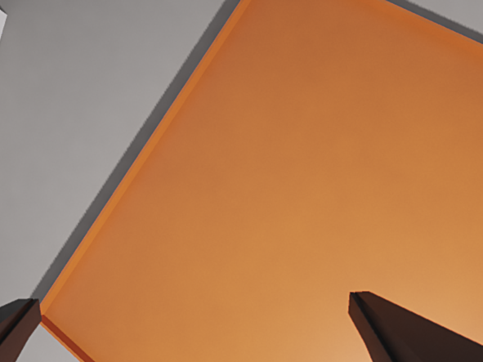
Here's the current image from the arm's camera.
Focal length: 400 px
<question>What's nearer the fingertips, the point at <446, 302> or the tray at <288, 207>? Return JSON.</question>
<answer>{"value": "tray at <288, 207>"}</answer>
<question>Tell me how far into the scene the point at <155, 341> sits, measured from the camera. Report lengths in inches. Return JSON.</question>
<answer>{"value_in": 10}</answer>
<question>How far off is the point at <252, 149> from the fingertips in each gripper direction? Report lengths in inches. Return JSON. Positive means right and up and forward.</question>
<answer>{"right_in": 1, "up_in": 1, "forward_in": 7}</answer>
<question>Is the point at <155, 341> higher or lower than the gripper's aim point in the wrist camera, and by what distance? Report lengths in inches. Return JSON. Use signs: + is up.</question>
<answer>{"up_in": -4}</answer>
